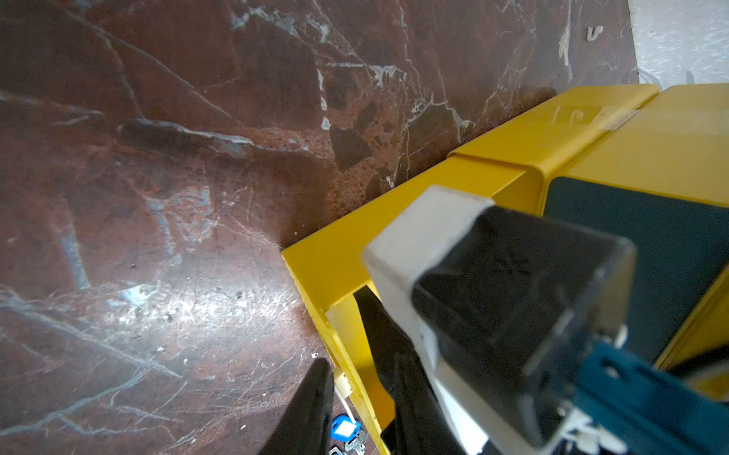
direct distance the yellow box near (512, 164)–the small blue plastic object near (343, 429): 273 mm
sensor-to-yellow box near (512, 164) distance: 164 mm
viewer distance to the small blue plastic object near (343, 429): 257 mm
